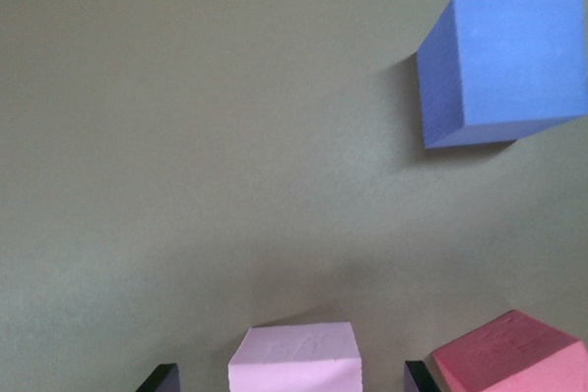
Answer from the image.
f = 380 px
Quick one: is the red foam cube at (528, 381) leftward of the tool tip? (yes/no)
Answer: no
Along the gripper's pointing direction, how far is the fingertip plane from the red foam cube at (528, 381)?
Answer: about 0.016 m
